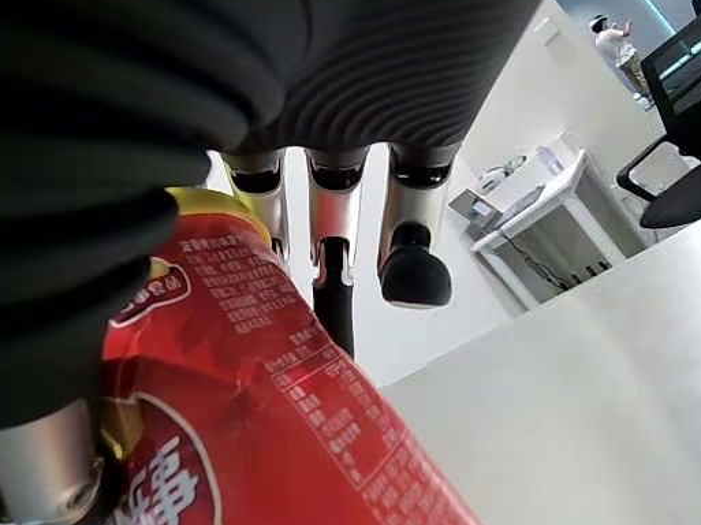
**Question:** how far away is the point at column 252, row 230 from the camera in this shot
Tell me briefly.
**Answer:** It's 0.107 m away.

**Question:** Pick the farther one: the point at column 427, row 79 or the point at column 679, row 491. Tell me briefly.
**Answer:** The point at column 679, row 491 is farther.

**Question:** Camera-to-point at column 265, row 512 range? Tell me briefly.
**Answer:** Close to 0.067 m.

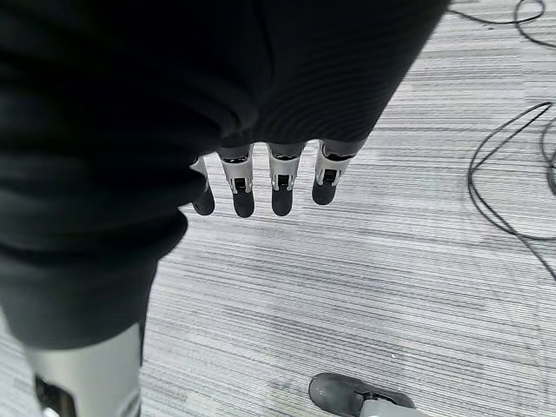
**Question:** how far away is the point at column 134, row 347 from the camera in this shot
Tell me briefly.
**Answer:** It's 0.072 m away.

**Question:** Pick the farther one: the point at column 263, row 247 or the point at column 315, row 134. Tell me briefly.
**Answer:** The point at column 263, row 247 is farther.

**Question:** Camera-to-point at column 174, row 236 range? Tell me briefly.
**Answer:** Close to 0.067 m.

